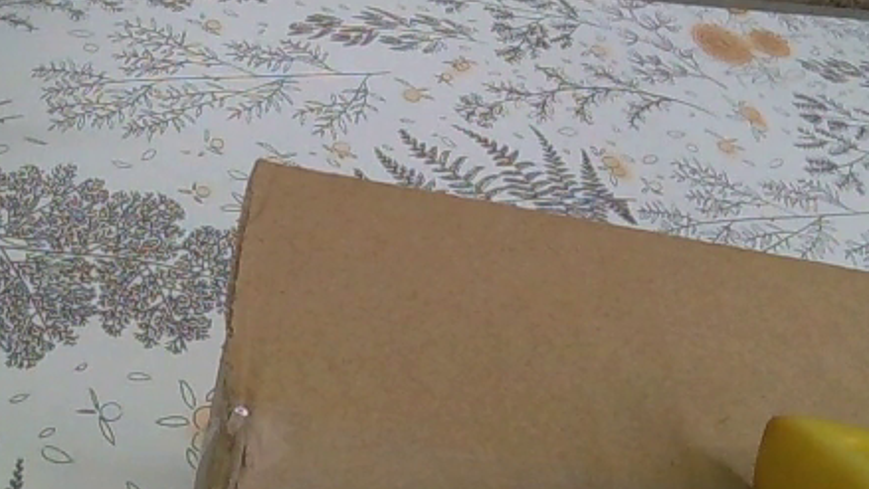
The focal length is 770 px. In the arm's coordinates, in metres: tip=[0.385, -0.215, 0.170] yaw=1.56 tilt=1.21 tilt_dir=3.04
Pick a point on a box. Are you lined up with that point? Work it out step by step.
Box: at (493, 410)
Going straight down, the gripper lands at: (360, 465)
Offset right in the picture ≈ 0.014 m
Offset up in the picture ≈ 0.003 m
Picture right, in the arm's axes = (cos(yaw), sin(yaw)) = (cos(1.56), sin(1.56)) = (0.011, 1.000)
Picture up, in the arm's axes = (-sin(yaw), cos(yaw)) = (-1.000, 0.011)
Move = offset right × picture right + offset up × picture up = 0.014 × (0.011, 1.000) + 0.003 × (-1.000, 0.011) = (-0.003, 0.014) m
New position = tip + move = (0.385, -0.215) + (-0.003, 0.014) = (0.382, -0.201) m
Distance to move = √((-0.003)² + 0.014²) = 0.014 m
Lined up (within 0.02 m)? 0.014 < 0.02, so yes
